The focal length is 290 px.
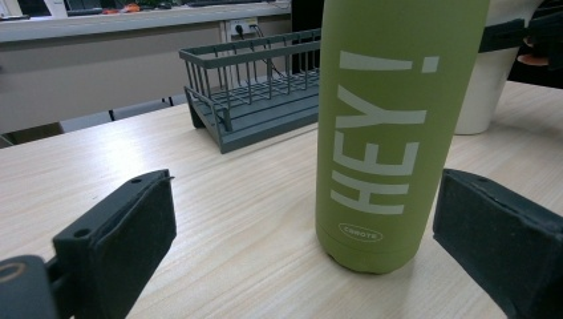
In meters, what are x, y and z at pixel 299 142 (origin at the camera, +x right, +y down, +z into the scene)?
(0.021, -0.020, 0.343)

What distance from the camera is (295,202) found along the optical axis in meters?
0.246

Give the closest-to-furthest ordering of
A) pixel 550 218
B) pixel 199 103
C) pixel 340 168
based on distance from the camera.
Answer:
pixel 550 218
pixel 340 168
pixel 199 103

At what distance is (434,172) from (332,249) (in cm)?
7.7

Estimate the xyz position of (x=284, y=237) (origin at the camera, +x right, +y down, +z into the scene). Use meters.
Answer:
(0.003, 0.057, 0.212)

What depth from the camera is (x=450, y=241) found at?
0.088 m

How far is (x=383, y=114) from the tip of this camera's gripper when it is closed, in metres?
0.044

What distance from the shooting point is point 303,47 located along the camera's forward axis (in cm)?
33.5

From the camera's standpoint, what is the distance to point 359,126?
0.426 ft

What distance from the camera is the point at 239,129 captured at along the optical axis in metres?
0.341

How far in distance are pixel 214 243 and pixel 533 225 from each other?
186mm

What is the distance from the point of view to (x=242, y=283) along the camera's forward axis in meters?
0.178

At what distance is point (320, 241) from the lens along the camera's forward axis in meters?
0.194

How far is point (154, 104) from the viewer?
223.6 centimetres

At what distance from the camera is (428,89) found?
115mm

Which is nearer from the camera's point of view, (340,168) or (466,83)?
(466,83)

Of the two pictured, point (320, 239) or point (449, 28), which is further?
point (320, 239)

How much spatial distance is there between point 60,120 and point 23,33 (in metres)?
0.382

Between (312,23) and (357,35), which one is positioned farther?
(312,23)

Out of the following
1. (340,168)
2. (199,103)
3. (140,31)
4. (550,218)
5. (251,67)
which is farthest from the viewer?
(251,67)

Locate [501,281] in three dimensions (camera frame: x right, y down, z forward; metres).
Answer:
(0.053, 0.029, 0.069)

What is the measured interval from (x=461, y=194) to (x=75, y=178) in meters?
0.341

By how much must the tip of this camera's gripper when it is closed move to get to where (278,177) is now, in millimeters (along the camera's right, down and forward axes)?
(-13, 10, 168)

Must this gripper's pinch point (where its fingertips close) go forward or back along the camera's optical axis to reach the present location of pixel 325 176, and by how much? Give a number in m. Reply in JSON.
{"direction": "forward", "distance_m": 0.046}

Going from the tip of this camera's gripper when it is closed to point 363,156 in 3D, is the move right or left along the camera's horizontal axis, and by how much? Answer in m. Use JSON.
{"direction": "right", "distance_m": 0.029}

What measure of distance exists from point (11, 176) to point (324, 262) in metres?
0.343

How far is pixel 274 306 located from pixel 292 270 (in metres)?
0.027
